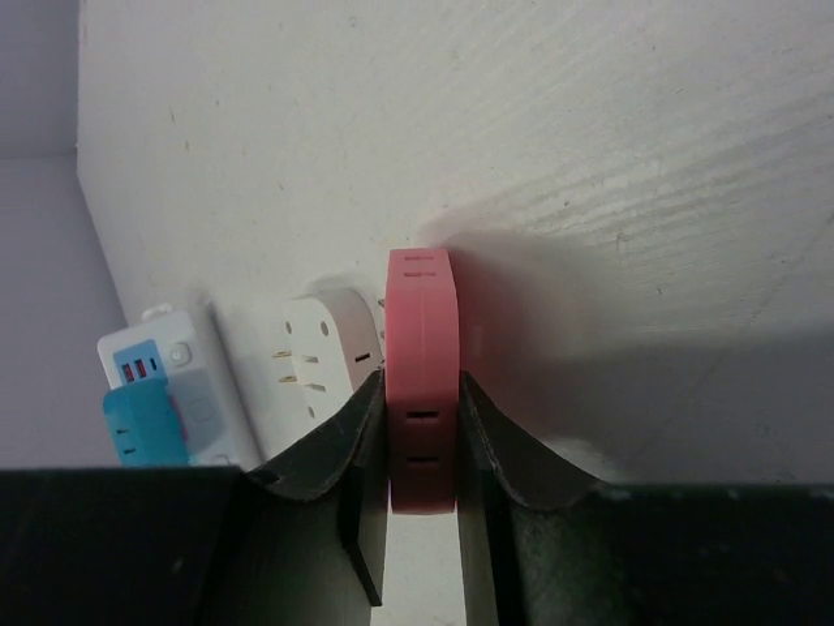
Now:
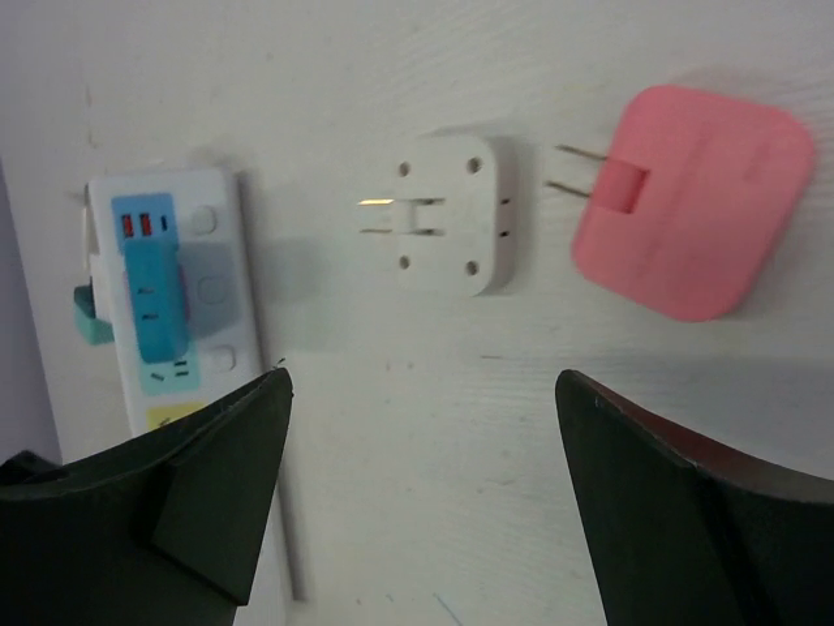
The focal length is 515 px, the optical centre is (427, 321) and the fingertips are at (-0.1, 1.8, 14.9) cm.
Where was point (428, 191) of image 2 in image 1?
[306, 349]
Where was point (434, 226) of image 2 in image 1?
[318, 382]
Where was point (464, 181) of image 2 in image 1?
[323, 343]
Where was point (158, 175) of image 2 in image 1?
[143, 325]
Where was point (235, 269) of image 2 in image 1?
[214, 388]
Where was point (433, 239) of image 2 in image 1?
[320, 394]
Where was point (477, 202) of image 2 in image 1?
[335, 363]
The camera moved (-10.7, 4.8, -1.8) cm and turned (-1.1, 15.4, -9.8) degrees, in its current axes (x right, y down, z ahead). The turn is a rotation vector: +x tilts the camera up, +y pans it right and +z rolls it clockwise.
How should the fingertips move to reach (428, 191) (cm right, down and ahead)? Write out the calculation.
In image 1: (306, 349)
Lens distortion: small
Without the rotation = (306, 349) rotated by (1.1, -15.4, 9.8) degrees = (144, 306)
Parallax in x = 144 - 428 = -284 px
Pixels from centre = 144 - 427 = -283 px
Depth = (focal length × move right - pixels from centre × move ahead) / parallax = (515 × (-10.7) - (-283) × (-1.8)) / (-284) = (-5510.5 - 509.4) / (-284) = -6019.9 / (-284) = 21.2 cm
Right of the camera = (x - centre x) × depth / focal length = (428 - 427) × 21.2 / 515 = 0.0 cm
Down from the camera = (y - centre y) × depth / focal length = (191 - 321) × 21.2 / 515 = -5.4 cm
From the fingertips = (right, down, depth) - fingertips = (0.0, -5.4, 21.2) - (-0.1, 1.8, 14.9) = (0.1, -7.2, 6.3) cm
Would the fingertips close on that exact spot? no
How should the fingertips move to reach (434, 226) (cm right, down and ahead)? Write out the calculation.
In image 1: (318, 382)
Lens distortion: small
Without the rotation = (318, 382) rotated by (1.1, -15.4, 9.8) degrees = (152, 344)
Parallax in x = 152 - 434 = -282 px
Pixels from centre = 152 - 427 = -275 px
Depth = (focal length × move right - pixels from centre × move ahead) / parallax = (515 × (-10.7) - (-275) × (-1.8)) / (-282) = (-5510.5 - 495) / (-282) = -6005.5 / (-282) = 21.3 cm
Right of the camera = (x - centre x) × depth / focal length = (434 - 427) × 21.3 / 515 = 0.3 cm
Down from the camera = (y - centre y) × depth / focal length = (226 - 321) × 21.3 / 515 = -3.9 cm
From the fingertips = (right, down, depth) - fingertips = (0.3, -3.9, 21.3) - (-0.1, 1.8, 14.9) = (0.4, -5.7, 6.4) cm
Would the fingertips close on that exact spot? no
